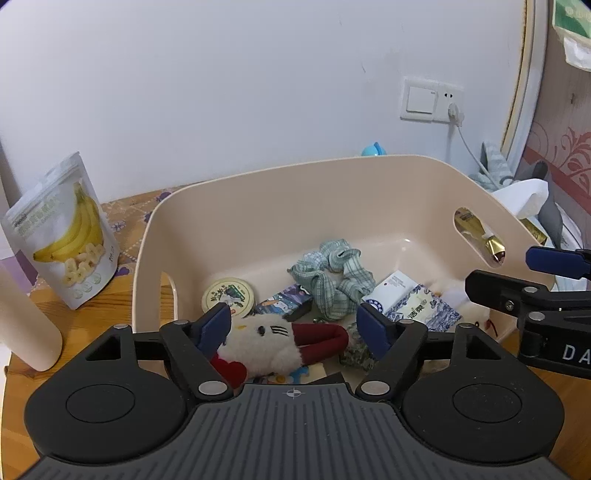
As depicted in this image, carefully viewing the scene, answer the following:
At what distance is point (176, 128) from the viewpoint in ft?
1.287

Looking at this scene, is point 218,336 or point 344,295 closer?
point 218,336

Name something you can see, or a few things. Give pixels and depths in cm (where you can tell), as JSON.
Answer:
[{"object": "round tin", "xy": [228, 297]}, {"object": "wooden table", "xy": [92, 325], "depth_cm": 24.4}, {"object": "plush cat", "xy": [266, 341], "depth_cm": 18.9}, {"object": "beige bin", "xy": [258, 206], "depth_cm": 25.6}, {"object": "blue-and-white packet", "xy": [421, 310], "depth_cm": 20.9}, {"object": "banana pouch", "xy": [70, 236], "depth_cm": 23.4}]

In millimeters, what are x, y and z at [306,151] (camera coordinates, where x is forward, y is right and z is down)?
(484, 23, -164)

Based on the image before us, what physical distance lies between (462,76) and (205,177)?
57.6 cm

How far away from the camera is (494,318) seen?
20.5cm

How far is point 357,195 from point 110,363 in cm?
26.4

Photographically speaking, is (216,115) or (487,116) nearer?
(216,115)

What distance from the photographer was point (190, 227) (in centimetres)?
23.9

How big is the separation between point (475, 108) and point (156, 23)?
26.40 inches

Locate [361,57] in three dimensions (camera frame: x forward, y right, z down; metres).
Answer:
(0.383, 0.116, -0.313)

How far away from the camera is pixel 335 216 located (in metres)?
0.290

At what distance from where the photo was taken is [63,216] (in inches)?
8.81

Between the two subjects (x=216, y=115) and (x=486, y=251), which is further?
(x=216, y=115)

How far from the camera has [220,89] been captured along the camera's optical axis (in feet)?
1.218

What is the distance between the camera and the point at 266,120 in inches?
16.80

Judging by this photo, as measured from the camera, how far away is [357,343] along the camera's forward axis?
21.5cm

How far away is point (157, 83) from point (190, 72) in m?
0.053
